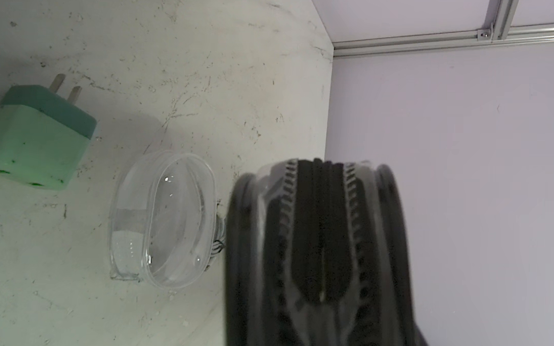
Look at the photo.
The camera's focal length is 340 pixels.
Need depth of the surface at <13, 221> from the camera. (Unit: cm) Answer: 23.5 centimetres
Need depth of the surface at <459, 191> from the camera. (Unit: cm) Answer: 69.4 centimetres
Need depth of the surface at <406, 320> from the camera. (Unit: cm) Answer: 6.1 centimetres
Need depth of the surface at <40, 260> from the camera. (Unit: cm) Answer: 25.0 centimetres
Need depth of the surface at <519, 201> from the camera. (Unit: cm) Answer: 64.0 centimetres
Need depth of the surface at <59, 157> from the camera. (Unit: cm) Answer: 22.6 centimetres
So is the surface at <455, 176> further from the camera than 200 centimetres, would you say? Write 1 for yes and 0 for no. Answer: 0
